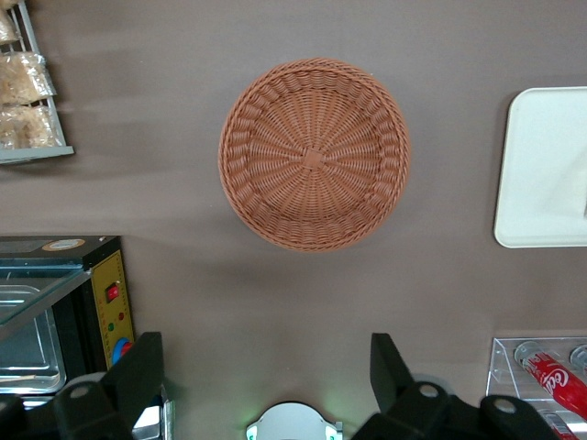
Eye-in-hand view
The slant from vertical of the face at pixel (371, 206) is 42°.
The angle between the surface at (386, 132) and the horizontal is 57°.
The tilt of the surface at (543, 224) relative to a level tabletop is 0°.
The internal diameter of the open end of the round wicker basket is 273 millimeters.
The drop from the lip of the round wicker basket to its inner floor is 46 millimeters.
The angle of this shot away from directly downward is 14°.
